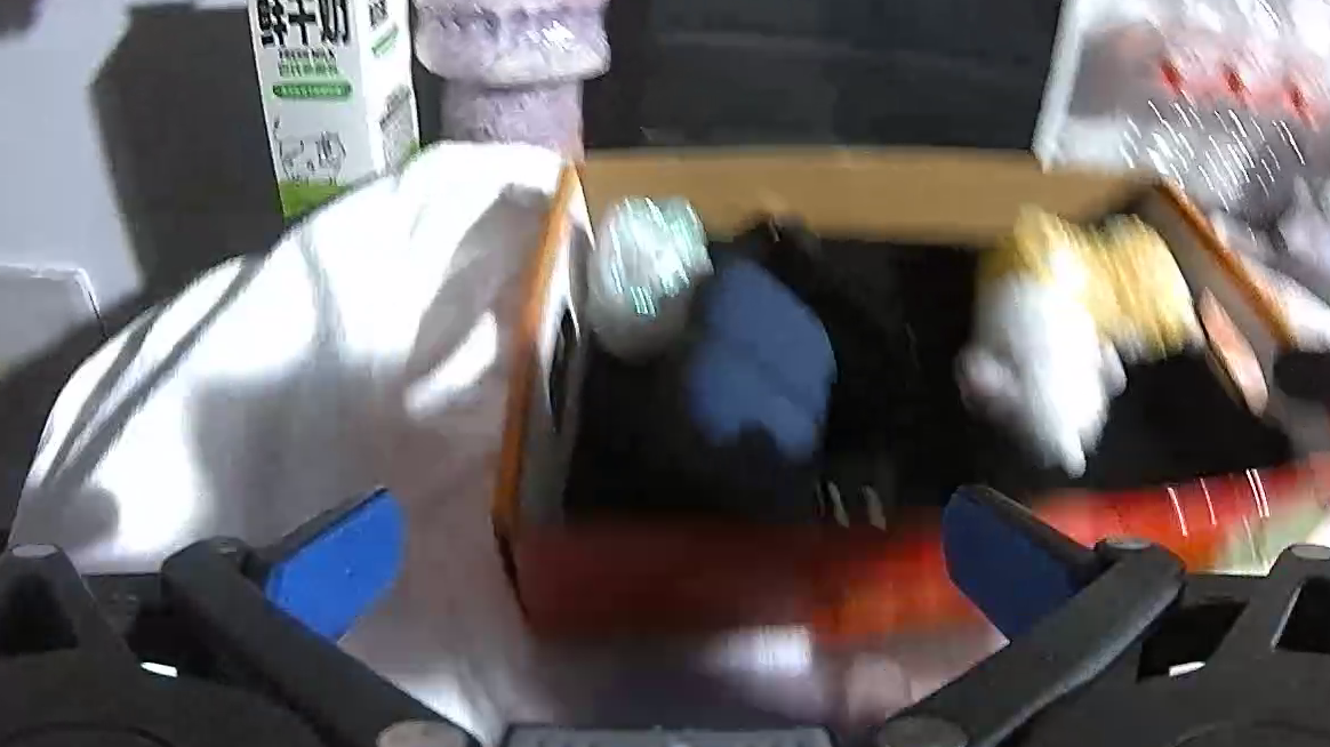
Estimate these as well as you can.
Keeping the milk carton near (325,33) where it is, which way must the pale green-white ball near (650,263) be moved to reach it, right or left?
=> left
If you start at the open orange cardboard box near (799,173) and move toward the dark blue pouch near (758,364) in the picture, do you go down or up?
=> down
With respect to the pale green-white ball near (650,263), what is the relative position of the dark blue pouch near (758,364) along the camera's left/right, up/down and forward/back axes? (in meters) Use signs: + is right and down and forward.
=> [+0.041, +0.039, -0.048]
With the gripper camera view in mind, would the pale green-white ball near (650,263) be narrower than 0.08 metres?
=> yes
